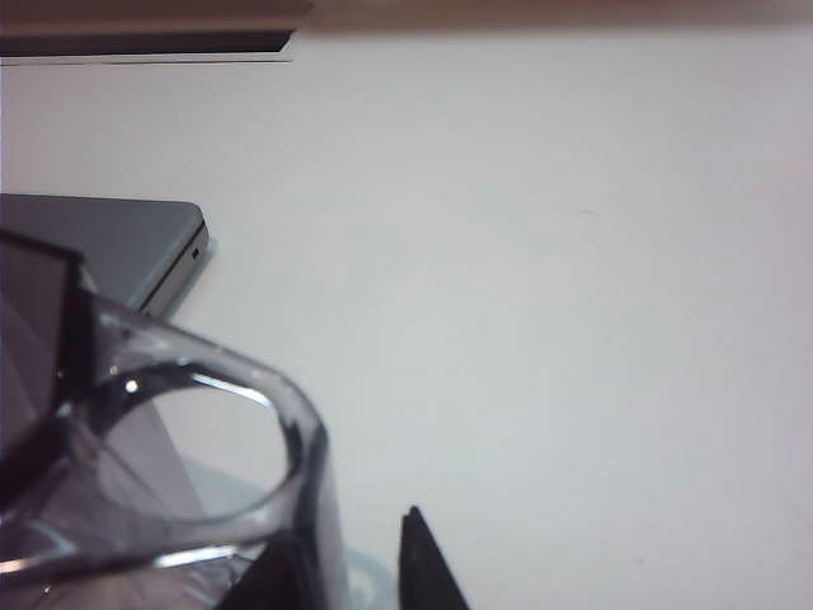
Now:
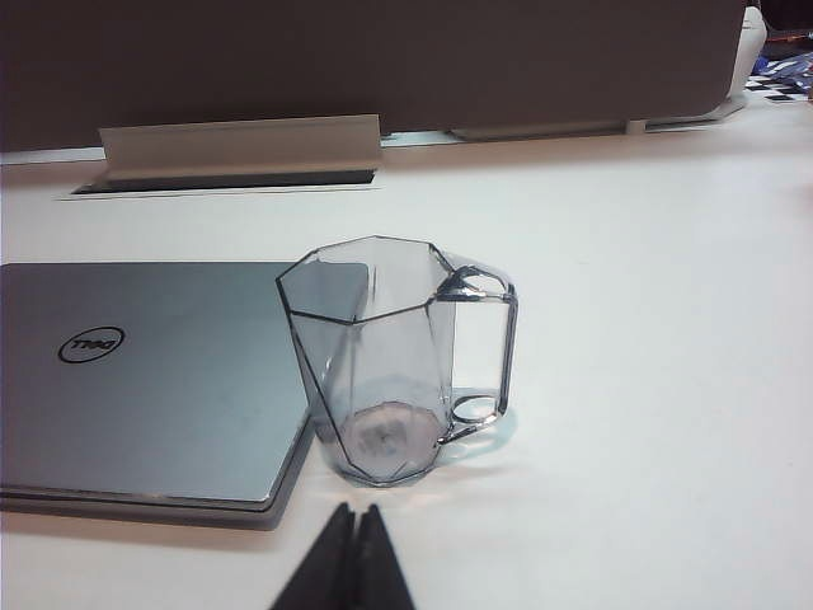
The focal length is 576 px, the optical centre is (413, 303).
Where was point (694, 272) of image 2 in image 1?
[792, 239]
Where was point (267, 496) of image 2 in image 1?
out of view
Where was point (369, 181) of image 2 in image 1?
[279, 47]
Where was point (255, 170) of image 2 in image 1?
[128, 28]
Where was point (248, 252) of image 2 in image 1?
[50, 164]
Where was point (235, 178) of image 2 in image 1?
[94, 39]
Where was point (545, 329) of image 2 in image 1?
[505, 361]
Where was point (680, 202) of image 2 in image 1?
[760, 99]
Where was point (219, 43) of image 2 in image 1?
out of view
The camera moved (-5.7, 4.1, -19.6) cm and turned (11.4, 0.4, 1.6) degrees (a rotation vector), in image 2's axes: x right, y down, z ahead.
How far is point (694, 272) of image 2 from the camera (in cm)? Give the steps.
Match in image 1: (792, 239)
Lens distortion: small
With the camera's turn undone = (792, 239) rotated by (-11.4, -0.4, -1.6) degrees = (784, 344)
Parallax in x = 784 - 694 = 90 px
Pixels from centre = 784 - 413 = 371 px
Depth = (focal length * move right - pixels from centre * move ahead) / parallax = (576 * (-5.7) - 371 * (-19.6)) / 90 = (-3283.2 - (-7271.6)) / 90 = 3988.4 / 90 = 44.3 cm
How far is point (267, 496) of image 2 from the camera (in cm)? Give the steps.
Match in image 1: out of view, so can't triangulate
Estimated depth ~ 26.9 cm
